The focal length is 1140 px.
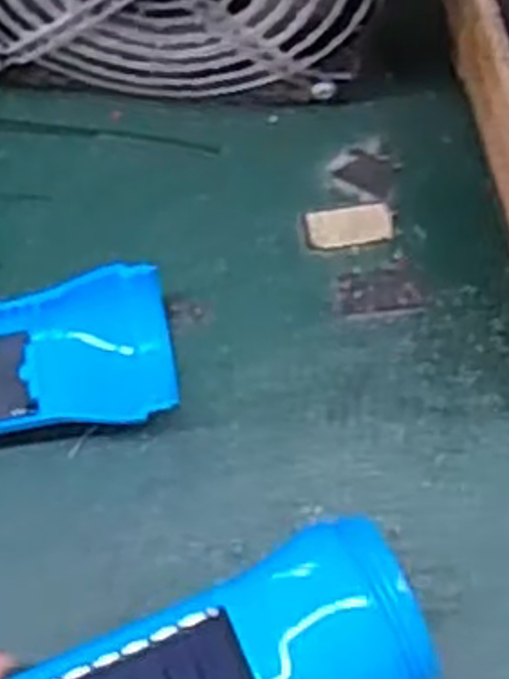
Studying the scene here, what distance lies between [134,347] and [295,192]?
0.085 metres

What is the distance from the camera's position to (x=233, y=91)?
0.417 meters

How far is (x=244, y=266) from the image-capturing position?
1.328 ft

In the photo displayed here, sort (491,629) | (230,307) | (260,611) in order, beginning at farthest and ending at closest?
1. (230,307)
2. (491,629)
3. (260,611)

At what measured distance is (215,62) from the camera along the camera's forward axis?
400 mm

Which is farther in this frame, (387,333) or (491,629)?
(387,333)

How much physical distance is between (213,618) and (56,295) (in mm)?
122

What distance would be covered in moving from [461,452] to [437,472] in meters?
0.011

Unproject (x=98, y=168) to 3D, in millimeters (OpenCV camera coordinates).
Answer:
(-58, -63, 419)

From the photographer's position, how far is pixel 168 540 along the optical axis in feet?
1.203

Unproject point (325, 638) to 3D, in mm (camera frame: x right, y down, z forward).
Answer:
(18, 77, 301)

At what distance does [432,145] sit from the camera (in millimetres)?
431

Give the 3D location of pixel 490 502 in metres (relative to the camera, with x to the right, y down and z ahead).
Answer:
(0.076, 0.053, 0.379)

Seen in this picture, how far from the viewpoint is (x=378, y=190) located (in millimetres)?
420

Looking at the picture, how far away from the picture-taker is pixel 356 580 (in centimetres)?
30.2

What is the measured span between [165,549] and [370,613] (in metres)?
0.088

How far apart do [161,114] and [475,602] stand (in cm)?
20.7

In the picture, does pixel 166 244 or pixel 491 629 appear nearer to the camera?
pixel 491 629

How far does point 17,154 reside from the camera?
1.370 feet

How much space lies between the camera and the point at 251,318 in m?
0.398

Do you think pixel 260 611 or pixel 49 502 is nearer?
pixel 260 611

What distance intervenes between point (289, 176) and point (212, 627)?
0.584 ft

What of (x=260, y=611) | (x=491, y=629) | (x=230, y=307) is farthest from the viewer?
(x=230, y=307)
